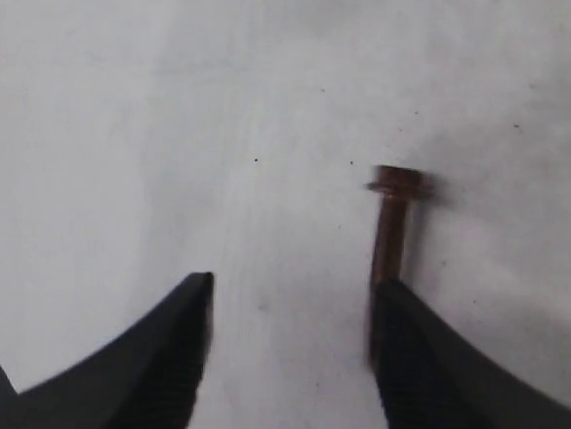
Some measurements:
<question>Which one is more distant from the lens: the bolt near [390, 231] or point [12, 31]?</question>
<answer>That's point [12, 31].</answer>
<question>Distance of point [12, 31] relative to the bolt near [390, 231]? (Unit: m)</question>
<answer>~0.429 m</answer>
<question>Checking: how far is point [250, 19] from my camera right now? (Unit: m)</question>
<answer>It's 0.216 m away.</answer>
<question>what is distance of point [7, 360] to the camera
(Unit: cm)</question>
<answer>It's about 49.9 cm away.</answer>
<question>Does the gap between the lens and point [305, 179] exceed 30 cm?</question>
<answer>no</answer>
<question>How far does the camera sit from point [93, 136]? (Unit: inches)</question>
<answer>Point [93, 136] sits about 13.2 in away.</answer>
